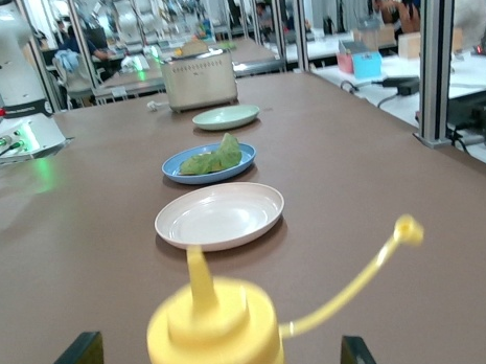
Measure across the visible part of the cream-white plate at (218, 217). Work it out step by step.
Actual size ≈ 19.4 cm
Edge pixels: (156, 228), (284, 206)
Size in pixels = √((284 − 156)² + (228 − 206)²) = 130 px
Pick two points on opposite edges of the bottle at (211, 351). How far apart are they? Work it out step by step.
Actual size ≈ 5.7 cm
Edge pixels: (152, 361), (281, 340)
Size in pixels = √((281 − 152)² + (361 − 340)²) = 131 px
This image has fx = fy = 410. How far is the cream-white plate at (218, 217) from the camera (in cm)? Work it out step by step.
Distance = focal length × actual size / size in pixels = 410 × 19.4 / 130 = 61.2 cm
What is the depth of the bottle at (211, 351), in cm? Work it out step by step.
Distance = focal length × actual size / size in pixels = 410 × 5.7 / 131 = 17.8 cm
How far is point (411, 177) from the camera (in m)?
0.677
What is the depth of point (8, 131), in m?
1.157
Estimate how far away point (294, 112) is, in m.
1.189
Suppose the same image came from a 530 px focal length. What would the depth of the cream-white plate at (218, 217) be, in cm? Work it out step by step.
Distance = focal length × actual size / size in pixels = 530 × 19.4 / 130 = 79.1 cm
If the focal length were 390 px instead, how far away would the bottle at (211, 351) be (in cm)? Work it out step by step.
Distance = focal length × actual size / size in pixels = 390 × 5.7 / 131 = 17.0 cm
